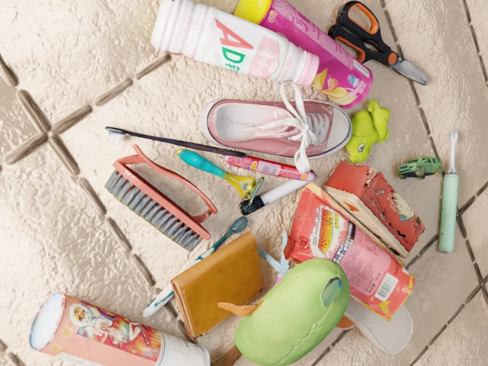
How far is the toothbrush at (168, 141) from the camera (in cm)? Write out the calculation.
Edge pixels: (107, 130), (246, 156)
Real span across the line of sight ~ 17.3 cm
Apparent span = sqrt((246 - 107)**2 + (156 - 130)**2) = 141 px
Focal length ~ 610 px
Distance from the camera = focal length * real span / apparent span = 610 * 17.3 / 141 = 74.8 cm
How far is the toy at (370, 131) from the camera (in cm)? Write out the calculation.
Edge pixels: (388, 108), (346, 150)
Real span across the line of sight ~ 9.1 cm
Apparent span = sqrt((388 - 346)**2 + (150 - 108)**2) = 59 px
Distance from the camera = focal length * real span / apparent span = 610 * 9.1 / 59 = 94.1 cm
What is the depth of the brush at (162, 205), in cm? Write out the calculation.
Edge pixels: (112, 164), (210, 237)
Real span across the line of sight ~ 14.7 cm
Apparent span = sqrt((210 - 112)**2 + (237 - 164)**2) = 122 px
Distance from the camera = focal length * real span / apparent span = 610 * 14.7 / 122 = 73.5 cm
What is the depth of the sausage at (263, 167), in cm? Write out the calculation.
Edge pixels: (223, 157), (314, 177)
Real span across the line of sight ~ 13.0 cm
Apparent span = sqrt((314 - 223)**2 + (177 - 157)**2) = 93 px
Distance from the camera = focal length * real span / apparent span = 610 * 13.0 / 93 = 85.3 cm
